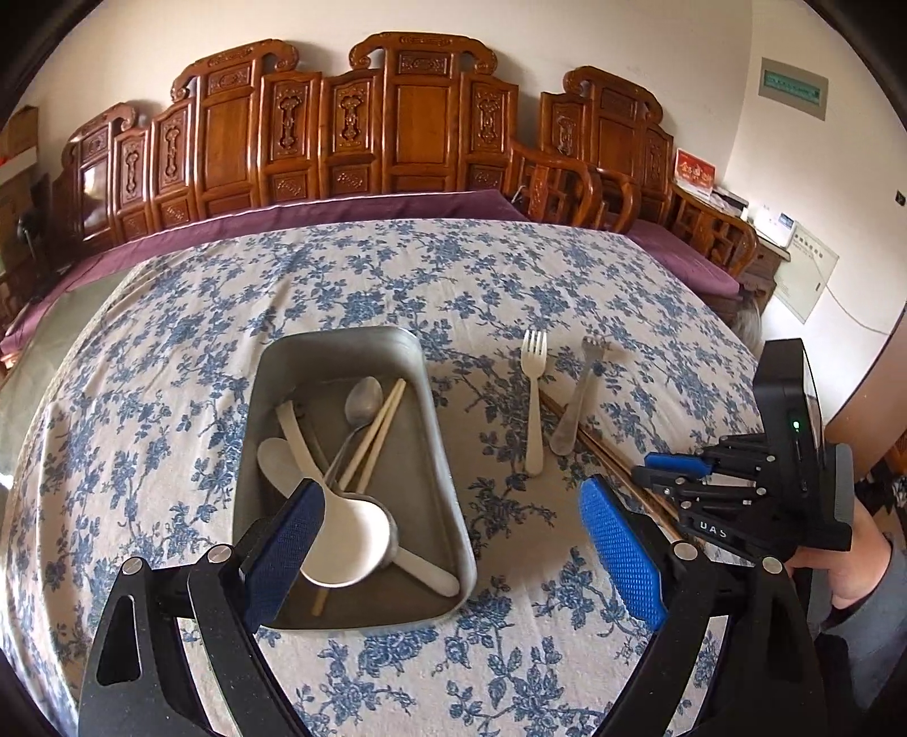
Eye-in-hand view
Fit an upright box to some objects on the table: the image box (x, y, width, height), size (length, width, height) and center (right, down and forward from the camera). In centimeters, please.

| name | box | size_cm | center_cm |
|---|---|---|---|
| metal fork | [549, 336, 56, 120] | [16.3, 2.4, 1.6] | [11.8, 1.4, 31.0] |

